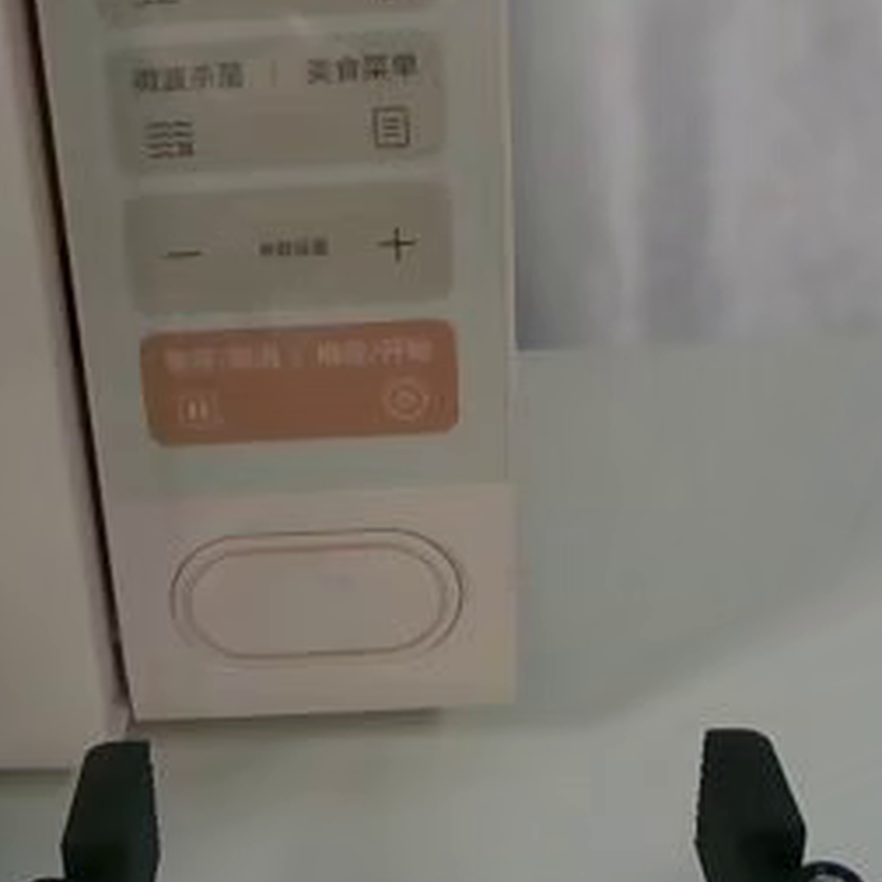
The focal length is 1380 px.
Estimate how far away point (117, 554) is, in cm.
26.8
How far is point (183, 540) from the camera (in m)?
0.268
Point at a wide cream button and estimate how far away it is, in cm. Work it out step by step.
Position in the image: (320, 600)
Edge pixels: (179, 602), (456, 592)
Apparent size = √((456 − 179)² + (602 − 592)²) = 277 px
True size ≈ 5.5 cm
Depth = focal length × true size / apparent size = 1380 × 5.5 / 277 = 27.4 cm
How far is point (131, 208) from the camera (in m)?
0.244
